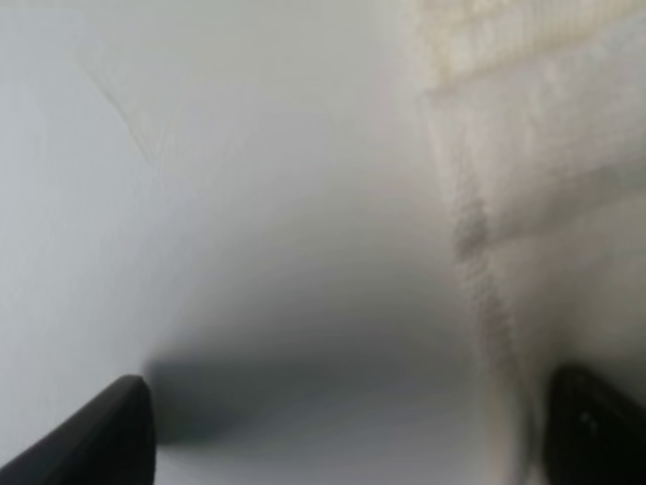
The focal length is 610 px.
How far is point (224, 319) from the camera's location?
11.9 centimetres

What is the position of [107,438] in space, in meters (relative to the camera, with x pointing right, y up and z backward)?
(-0.031, -0.029, -0.091)

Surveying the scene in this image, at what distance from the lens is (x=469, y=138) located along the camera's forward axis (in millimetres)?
108

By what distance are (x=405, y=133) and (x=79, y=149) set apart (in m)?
0.058

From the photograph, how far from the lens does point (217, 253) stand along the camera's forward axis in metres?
0.115

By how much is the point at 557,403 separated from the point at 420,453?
31mm

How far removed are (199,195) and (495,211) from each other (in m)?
0.054

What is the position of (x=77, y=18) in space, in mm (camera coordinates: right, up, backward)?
(-42, 38, -105)

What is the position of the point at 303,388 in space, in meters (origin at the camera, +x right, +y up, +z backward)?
(-0.004, -0.030, -0.123)

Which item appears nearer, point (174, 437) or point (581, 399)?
point (581, 399)

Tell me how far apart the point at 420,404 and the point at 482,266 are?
1.21 inches

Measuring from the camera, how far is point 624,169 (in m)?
0.107

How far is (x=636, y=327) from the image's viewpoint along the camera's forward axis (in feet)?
0.378

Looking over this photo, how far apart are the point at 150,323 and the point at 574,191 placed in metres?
0.082

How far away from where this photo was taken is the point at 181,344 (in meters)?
0.121

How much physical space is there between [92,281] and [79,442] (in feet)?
0.132

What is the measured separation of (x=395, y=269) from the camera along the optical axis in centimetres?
11.5

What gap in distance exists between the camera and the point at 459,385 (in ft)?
0.397

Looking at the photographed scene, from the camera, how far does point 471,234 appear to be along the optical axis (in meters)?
0.113
